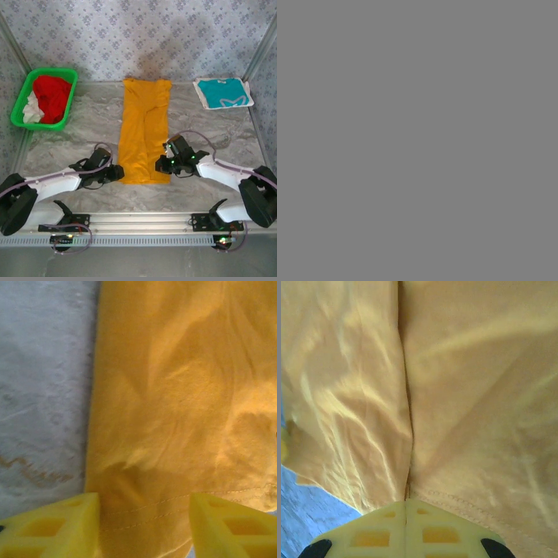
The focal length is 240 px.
> If you measured straight from the spot at <399, 314> to the cloth located at <483, 395> with a ruler, what would you get?
1) 4 cm 2) 3 cm 3) 6 cm
3) 6 cm
> does the cloth located at <483, 395> exceed 5 cm in distance from the camera
1) Yes 2) No
1) Yes
> From the camera, how far is the spot at <436, 283>?
1) 8 cm 2) 12 cm
2) 12 cm
> What's the depth of the spot at <407, 349> in this frame?
1) 13 cm 2) 9 cm
1) 13 cm
> Which is closer to the camera if you compare the spot at <318, 523> and the spot at <399, 314>?
1) the spot at <399, 314> 2) the spot at <318, 523>
1) the spot at <399, 314>
